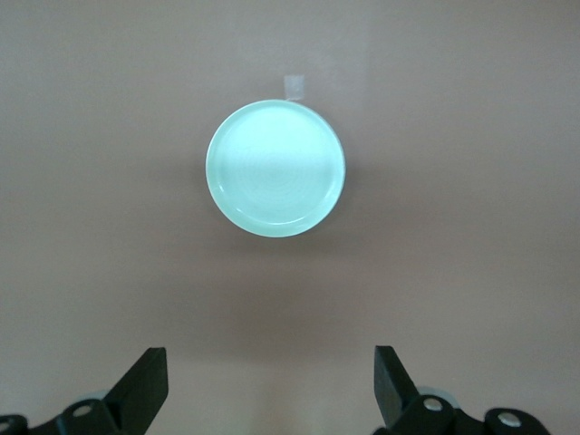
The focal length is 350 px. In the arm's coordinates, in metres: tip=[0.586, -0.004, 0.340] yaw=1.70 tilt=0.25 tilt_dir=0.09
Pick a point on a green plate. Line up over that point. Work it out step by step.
Green plate: at (276, 169)
Spot straight below the gripper: (287, 185)
Offset right in the image ≈ -0.014 m
Offset up in the image ≈ 0.022 m
Image right, in the arm's axes = (cos(yaw), sin(yaw)) = (cos(1.70), sin(1.70)) = (-0.129, 0.992)
Image up, in the arm's axes = (-sin(yaw), cos(yaw)) = (-0.992, -0.129)
Move = offset right × image right + offset up × image up = -0.014 × (-0.129, 0.992) + 0.022 × (-0.992, -0.129) = (-0.020, -0.017) m
Goal = tip + move = (0.586, -0.004) + (-0.020, -0.017) = (0.566, -0.021) m
Distance to move = √((-0.020)² + (-0.017)²) = 0.026 m
Lined up before moving (within 0.02 m)? 0.026 ≥ 0.02, so no
